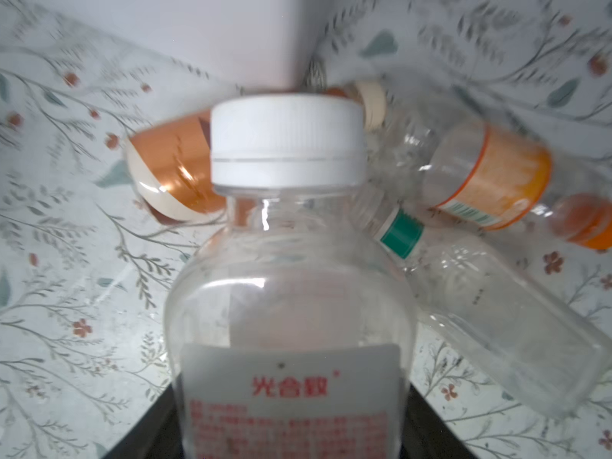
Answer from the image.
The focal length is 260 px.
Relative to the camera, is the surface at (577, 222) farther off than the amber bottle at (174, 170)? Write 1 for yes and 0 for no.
1
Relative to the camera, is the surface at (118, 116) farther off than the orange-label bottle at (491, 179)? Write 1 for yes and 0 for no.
1
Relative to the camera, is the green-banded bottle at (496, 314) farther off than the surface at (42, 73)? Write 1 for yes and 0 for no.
0
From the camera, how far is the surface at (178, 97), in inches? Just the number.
7.6
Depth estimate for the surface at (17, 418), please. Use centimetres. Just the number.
19.1
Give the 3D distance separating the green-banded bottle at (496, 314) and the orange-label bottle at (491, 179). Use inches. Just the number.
2.8
